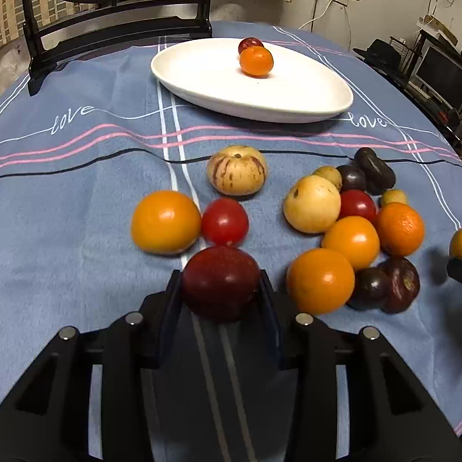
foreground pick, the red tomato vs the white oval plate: the red tomato
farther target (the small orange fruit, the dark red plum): the small orange fruit
